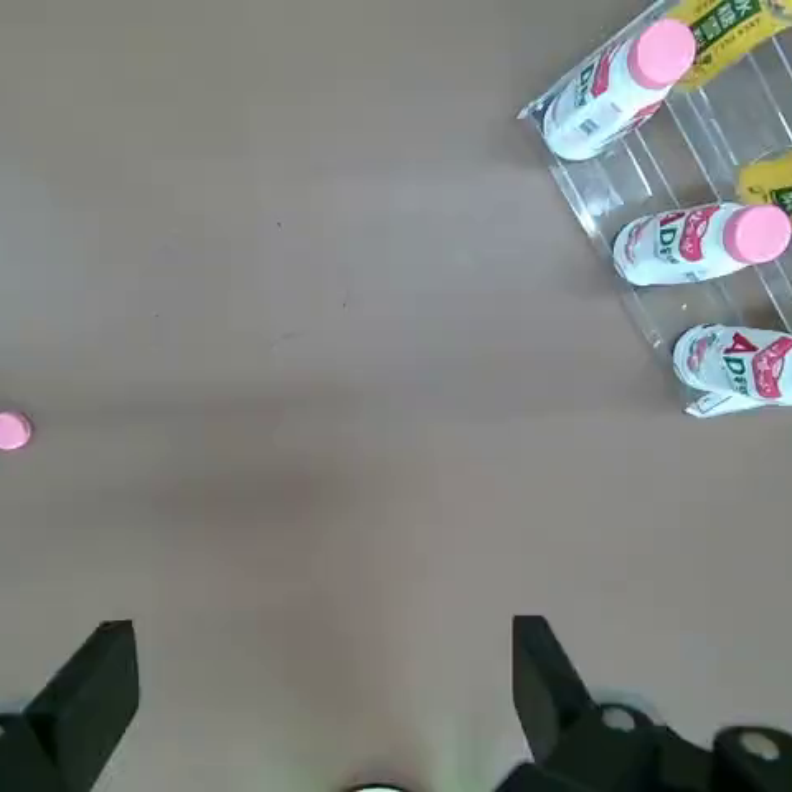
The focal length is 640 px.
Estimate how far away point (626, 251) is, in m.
0.597
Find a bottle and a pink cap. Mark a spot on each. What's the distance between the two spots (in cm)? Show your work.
Bottle: pixel (621, 86), depth ≈ 44.8 cm
Pink cap: pixel (662, 53), depth ≈ 41.8 cm
Gap in the image plane ≈ 1.7 cm
Depth gap = 44.8 - 41.8 = 3.0 cm
Total distance = √(gap in the image plane² + depth gap²) = √(1.7² + 3.0²) = 3.4 cm
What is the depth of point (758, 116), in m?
0.592
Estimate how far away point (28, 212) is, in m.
0.632
